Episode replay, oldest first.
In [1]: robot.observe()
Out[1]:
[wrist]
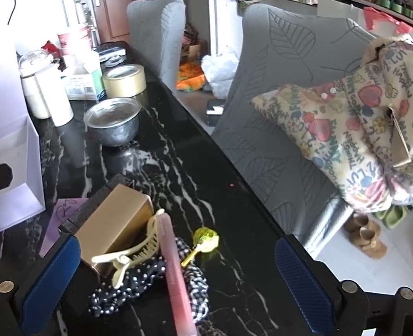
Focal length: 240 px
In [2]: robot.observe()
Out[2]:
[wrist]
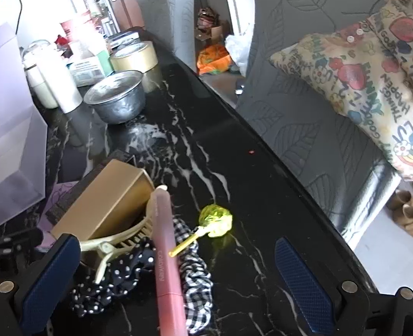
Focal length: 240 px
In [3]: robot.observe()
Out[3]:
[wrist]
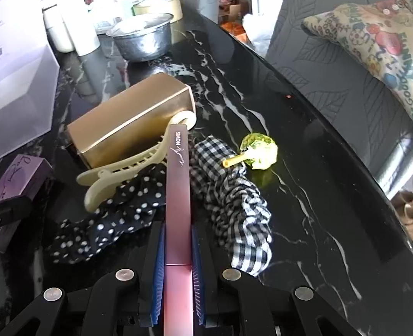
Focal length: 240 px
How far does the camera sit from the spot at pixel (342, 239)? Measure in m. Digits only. 0.134
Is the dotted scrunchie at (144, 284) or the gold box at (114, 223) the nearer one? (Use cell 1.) dotted scrunchie
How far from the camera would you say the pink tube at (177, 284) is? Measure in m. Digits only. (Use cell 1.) 0.187
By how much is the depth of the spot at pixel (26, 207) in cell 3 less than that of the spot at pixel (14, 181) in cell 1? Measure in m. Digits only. 0.172
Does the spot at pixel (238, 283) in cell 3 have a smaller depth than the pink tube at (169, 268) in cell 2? yes
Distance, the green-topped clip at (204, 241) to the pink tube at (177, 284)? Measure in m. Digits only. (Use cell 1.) 0.057
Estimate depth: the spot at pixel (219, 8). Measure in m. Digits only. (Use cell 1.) 1.663
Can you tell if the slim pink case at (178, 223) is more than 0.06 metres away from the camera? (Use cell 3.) yes
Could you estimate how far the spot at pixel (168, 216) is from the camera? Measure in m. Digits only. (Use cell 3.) 0.120
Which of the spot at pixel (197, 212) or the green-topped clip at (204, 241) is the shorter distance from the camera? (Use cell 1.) green-topped clip at (204, 241)
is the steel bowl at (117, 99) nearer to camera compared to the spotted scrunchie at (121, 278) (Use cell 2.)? no
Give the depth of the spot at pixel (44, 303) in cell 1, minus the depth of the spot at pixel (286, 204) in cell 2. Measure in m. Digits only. -0.146
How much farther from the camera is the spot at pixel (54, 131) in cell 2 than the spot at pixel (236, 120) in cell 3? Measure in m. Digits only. 0.172
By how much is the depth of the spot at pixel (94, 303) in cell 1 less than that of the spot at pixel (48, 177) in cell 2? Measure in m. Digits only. 0.108
